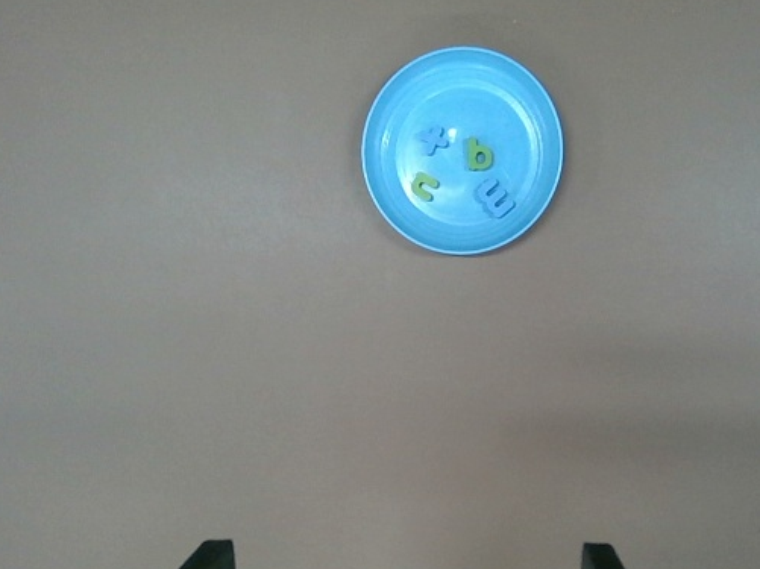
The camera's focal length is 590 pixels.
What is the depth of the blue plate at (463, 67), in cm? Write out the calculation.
Physical size ≈ 20.0 cm
Opposite edges: (461, 47), (461, 255)
Apparent size = 255 − 47 = 208 px
Depth = focal length × physical size ÷ apparent size = 590 × 20.0 ÷ 208 = 56.7 cm
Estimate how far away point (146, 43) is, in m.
0.601
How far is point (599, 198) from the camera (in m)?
0.606
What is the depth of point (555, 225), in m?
0.612
